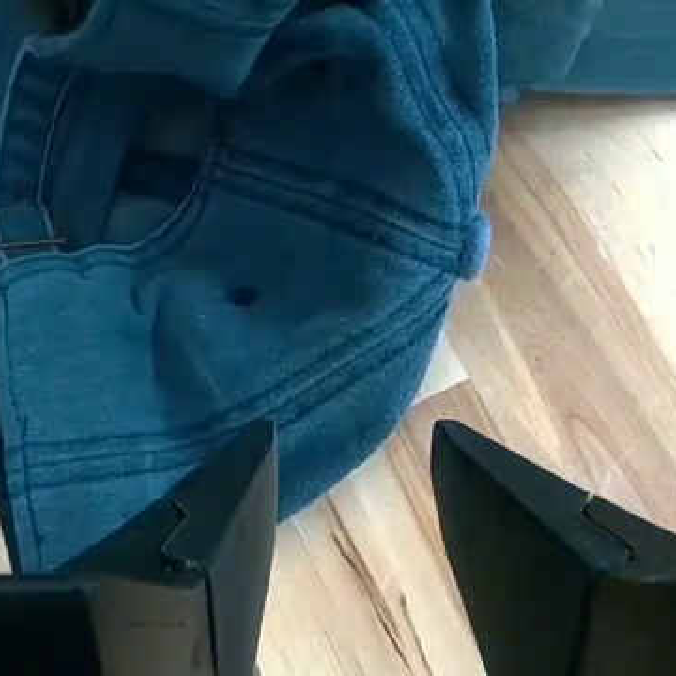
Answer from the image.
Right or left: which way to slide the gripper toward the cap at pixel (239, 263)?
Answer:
left
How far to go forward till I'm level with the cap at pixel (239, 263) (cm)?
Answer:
7.2cm
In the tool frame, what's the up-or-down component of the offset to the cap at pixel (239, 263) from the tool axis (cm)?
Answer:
up by 1.6cm
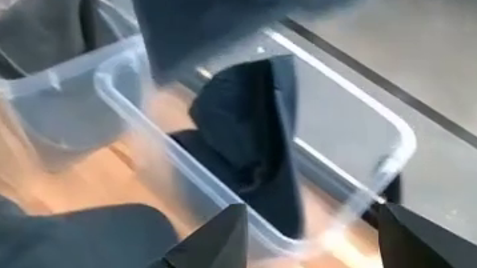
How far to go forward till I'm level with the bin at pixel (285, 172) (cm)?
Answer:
32.1cm
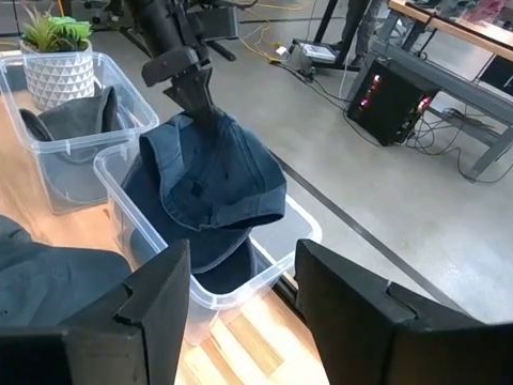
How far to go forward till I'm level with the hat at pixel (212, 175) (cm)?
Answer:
33.2cm
